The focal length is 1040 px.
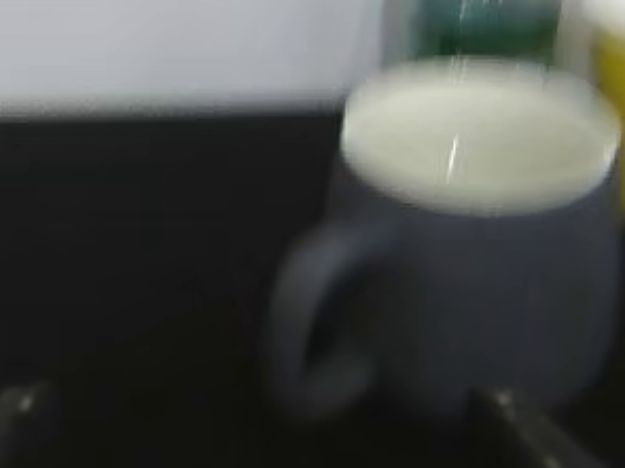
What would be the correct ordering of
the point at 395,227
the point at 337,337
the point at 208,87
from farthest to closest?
the point at 208,87 → the point at 337,337 → the point at 395,227

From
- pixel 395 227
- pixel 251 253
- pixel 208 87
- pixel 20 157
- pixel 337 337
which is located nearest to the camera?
pixel 395 227

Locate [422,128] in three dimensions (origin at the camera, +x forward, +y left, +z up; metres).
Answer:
(0.327, -0.034, 0.033)

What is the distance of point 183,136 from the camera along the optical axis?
462 mm

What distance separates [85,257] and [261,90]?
0.510 ft

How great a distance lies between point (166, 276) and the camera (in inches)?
14.67

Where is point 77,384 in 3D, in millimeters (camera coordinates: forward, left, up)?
(324, 74, -47)

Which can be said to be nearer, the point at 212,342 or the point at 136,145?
the point at 212,342

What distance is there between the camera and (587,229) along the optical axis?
0.953 ft

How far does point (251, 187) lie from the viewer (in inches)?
16.73

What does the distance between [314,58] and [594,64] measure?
138 mm

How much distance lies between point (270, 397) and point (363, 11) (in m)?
0.228

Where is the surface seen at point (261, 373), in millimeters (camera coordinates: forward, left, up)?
(328, 16, -44)

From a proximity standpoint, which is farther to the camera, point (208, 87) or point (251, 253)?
point (208, 87)

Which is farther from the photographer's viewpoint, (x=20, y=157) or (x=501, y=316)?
(x=20, y=157)

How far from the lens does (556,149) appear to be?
1.006ft

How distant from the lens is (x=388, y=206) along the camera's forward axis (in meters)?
0.284

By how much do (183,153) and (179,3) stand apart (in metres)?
0.078

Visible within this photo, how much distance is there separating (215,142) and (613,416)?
0.706 feet

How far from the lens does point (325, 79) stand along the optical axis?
1.643 ft

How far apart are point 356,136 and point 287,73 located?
0.200 m

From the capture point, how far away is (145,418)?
31.1 centimetres

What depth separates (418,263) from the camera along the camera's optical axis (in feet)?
0.937
